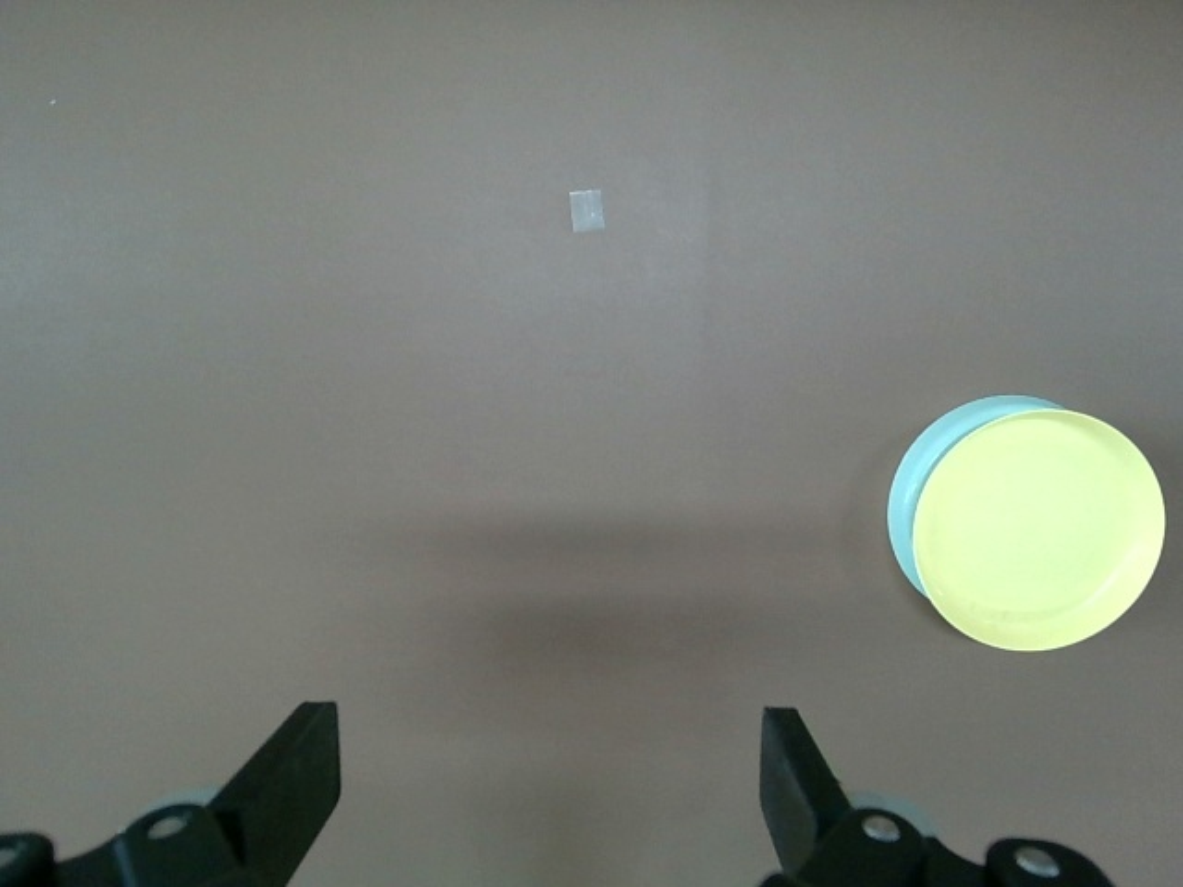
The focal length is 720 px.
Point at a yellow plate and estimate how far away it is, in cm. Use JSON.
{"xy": [1041, 512], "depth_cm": 47.8}
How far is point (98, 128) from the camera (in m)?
0.543
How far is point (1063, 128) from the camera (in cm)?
51.5
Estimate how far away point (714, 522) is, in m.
0.569
